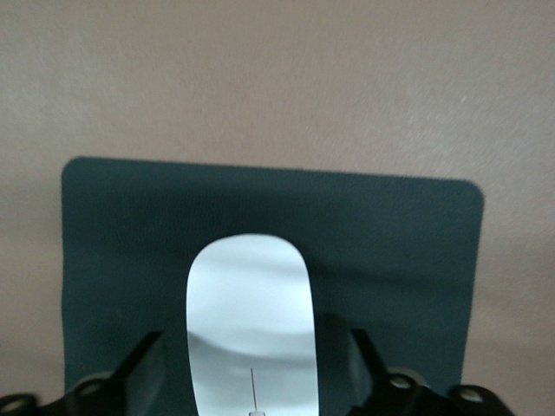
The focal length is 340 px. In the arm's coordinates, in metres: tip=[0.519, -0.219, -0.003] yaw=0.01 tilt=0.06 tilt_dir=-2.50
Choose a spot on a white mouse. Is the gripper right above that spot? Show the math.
White mouse: pixel (251, 321)
Where the gripper would land: (259, 338)
Gap right in the picture ≈ -0.003 m
Gap up in the picture ≈ 0.010 m
Picture right, in the arm's axes = (cos(yaw), sin(yaw)) = (cos(0.01), sin(0.01)) = (1.000, 0.010)
Picture up, in the arm's axes = (-sin(yaw), cos(yaw)) = (-0.010, 1.000)
Move = gap right × picture right + gap up × picture up = -0.003 × (1.000, 0.010) + 0.010 × (-0.010, 1.000) = (-0.003, 0.010) m
New position = tip + move = (0.519, -0.219) + (-0.003, 0.010) = (0.516, -0.209) m
Length of the move = √((-0.003)² + 0.010²) = 0.010 m
Lined up (within 0.02 m)? 0.010 < 0.02, so yes
